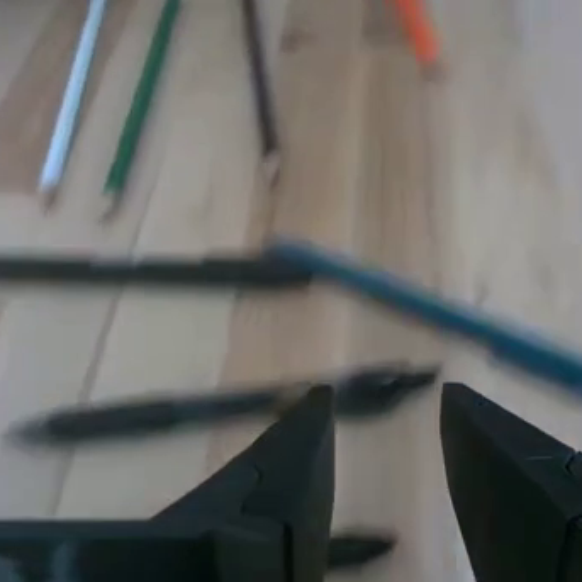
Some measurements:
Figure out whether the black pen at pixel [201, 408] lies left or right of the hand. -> left
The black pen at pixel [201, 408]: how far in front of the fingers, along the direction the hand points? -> ~6.3 centimeters
